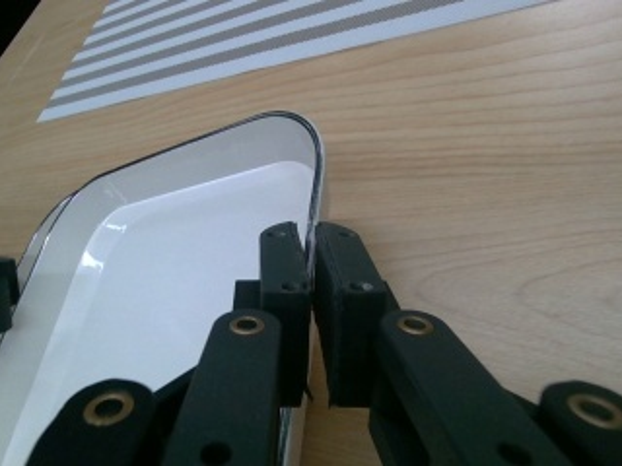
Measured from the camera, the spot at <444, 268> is 5.7 inches away.
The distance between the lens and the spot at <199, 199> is 7.7 inches.
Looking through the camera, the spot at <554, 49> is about 6.7 inches away.
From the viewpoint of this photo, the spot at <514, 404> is 2.2 inches away.
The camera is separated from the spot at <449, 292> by 5.5 inches.
